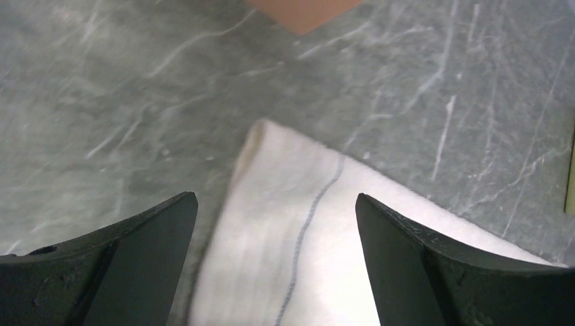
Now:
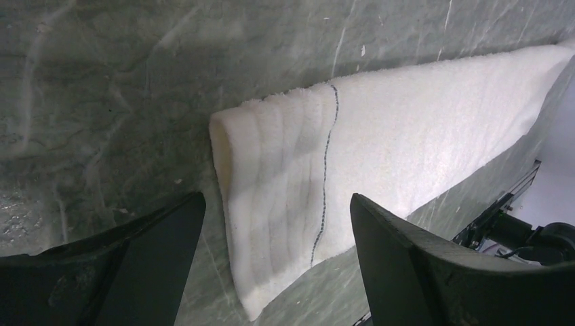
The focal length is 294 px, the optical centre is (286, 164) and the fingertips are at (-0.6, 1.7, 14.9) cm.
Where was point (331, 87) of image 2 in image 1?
[339, 154]
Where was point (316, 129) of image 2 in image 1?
[319, 174]
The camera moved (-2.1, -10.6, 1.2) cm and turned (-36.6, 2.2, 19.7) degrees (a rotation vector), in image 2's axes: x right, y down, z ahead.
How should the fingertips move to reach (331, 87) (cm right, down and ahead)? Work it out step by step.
Same point in image 1: (339, 154)
Lens distortion: small
Corrected for the turn = (339, 154) rotated by (36.6, -2.2, -19.7) degrees = (293, -88)
Disparity in y = -88 − 87 = -175 px
Pixels from centre = -88 − 164 = -252 px
Depth = (focal length × move down − pixels from centre × move ahead) / disparity = (294 × (-10.6) − (-252) × 1.2) / (-175) = (-3116.4 − (-302.4)) / (-175) = -2814 / (-175) = 16.1 cm
Right of the camera = (x − centre x) × depth / focal length = (331 − 286) × 16.1 / 294 = 2.5 cm
Down from the camera = (y − centre y) × depth / focal length = (87 − 164) × 16.1 / 294 = -4.2 cm
From the fingertips = (right, down, depth) − fingertips = (2.5, -4.2, 16.1) − (-0.6, 1.7, 14.9) = (3.1, -5.9, 1.2) cm
Would closing now pinch that exact spot? no
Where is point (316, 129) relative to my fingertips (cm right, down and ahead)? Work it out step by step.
Same point in image 1: (319, 174)
Lens distortion: small
Corrected for the turn = (319, 174) rotated by (36.6, -2.2, -19.7) degrees = (277, -48)
Disparity in y = -48 − 129 = -177 px
Pixels from centre = -48 − 164 = -212 px
Depth = (focal length × move down − pixels from centre × move ahead) / disparity = (294 × (-10.6) − (-212) × 1.2) / (-177) = (-3116.4 − (-254.4)) / (-177) = -2862 / (-177) = 16.2 cm
Right of the camera = (x − centre x) × depth / focal length = (316 − 286) × 16.2 / 294 = 1.7 cm
Down from the camera = (y − centre y) × depth / focal length = (129 − 164) × 16.2 / 294 = -1.9 cm
From the fingertips = (right, down, depth) − fingertips = (1.7, -1.9, 16.2) − (-0.6, 1.7, 14.9) = (2.3, -3.6, 1.3) cm
Would closing now pinch that exact spot? no
